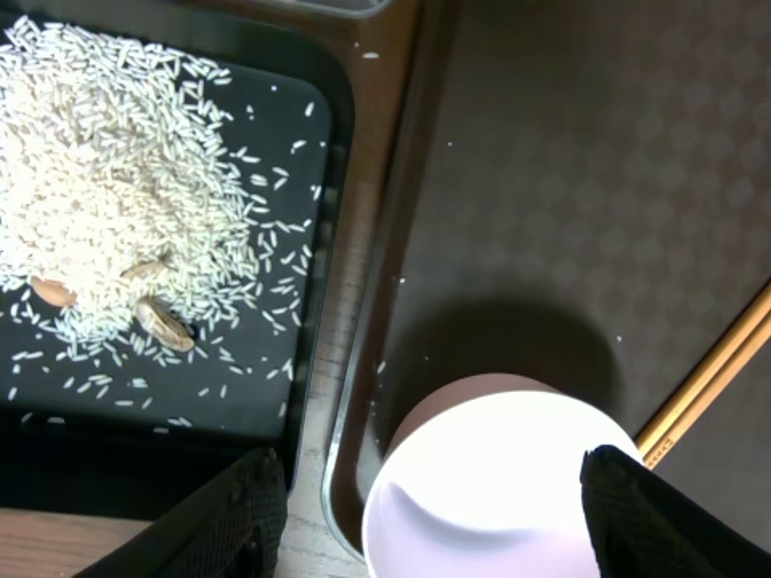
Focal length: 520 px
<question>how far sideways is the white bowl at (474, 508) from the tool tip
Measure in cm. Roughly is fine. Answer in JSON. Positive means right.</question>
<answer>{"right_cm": 2}</answer>
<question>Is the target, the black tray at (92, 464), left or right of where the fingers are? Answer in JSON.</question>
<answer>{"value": "left"}</answer>
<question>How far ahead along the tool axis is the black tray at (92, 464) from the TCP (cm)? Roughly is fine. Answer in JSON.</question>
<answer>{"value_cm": 9}</answer>
